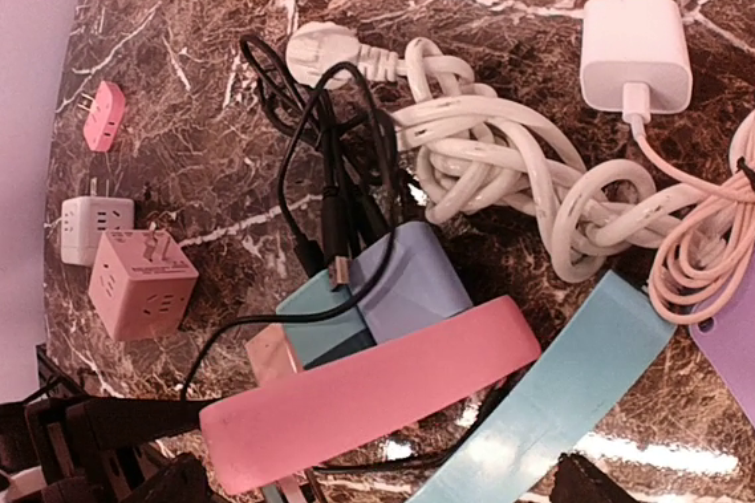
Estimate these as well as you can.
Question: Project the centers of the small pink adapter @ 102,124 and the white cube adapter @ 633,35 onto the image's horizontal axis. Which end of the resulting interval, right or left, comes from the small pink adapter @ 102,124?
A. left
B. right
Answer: A. left

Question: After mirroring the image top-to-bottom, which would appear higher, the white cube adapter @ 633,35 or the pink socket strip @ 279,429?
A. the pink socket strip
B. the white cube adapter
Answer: A. the pink socket strip

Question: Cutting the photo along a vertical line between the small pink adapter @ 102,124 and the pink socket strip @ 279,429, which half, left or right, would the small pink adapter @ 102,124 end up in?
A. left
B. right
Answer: A. left

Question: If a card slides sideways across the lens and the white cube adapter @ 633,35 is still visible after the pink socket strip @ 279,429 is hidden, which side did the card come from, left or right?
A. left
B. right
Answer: A. left

